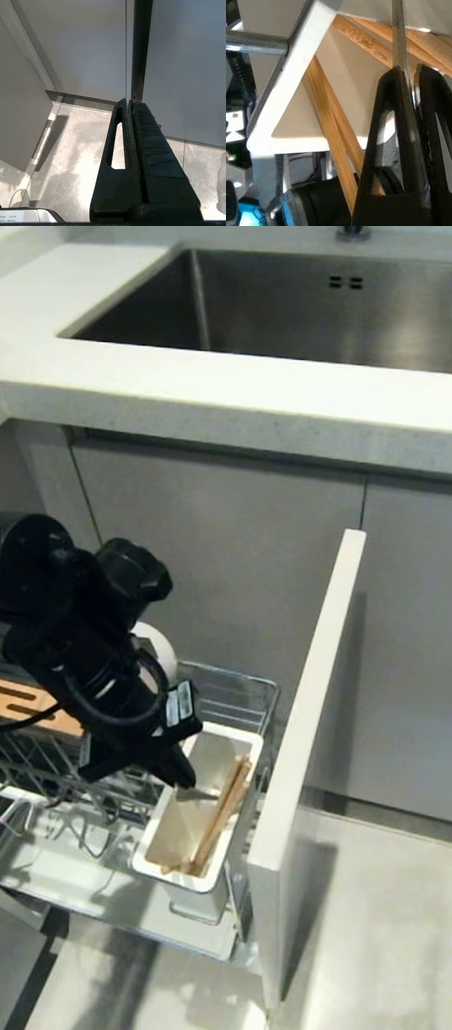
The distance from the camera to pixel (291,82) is 15.1 centimeters.
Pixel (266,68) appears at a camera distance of 17.5 centimeters.
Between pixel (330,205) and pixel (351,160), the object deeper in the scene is pixel (330,205).
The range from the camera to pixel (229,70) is 59.5 centimeters.
